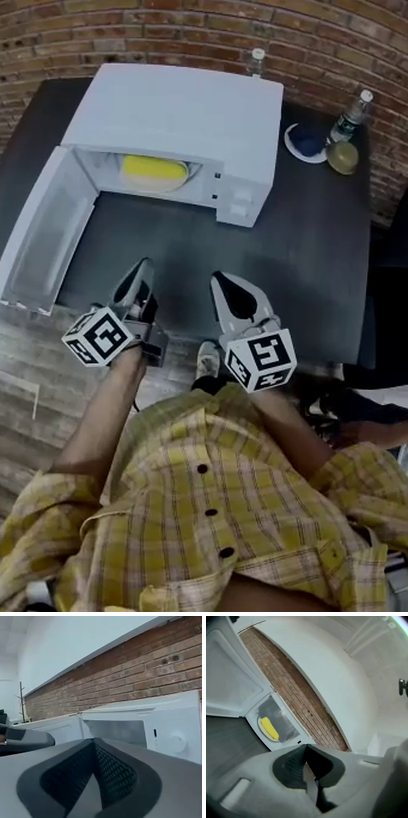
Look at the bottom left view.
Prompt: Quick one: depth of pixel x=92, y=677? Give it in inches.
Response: about 42.9 inches

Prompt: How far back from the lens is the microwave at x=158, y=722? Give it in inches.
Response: about 10.1 inches

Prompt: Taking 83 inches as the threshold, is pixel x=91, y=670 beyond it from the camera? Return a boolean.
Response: false

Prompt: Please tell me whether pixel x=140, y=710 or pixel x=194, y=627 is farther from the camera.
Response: pixel x=194, y=627

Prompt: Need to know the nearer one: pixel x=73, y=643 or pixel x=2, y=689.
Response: pixel x=73, y=643

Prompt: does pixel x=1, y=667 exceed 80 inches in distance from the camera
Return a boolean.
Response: true

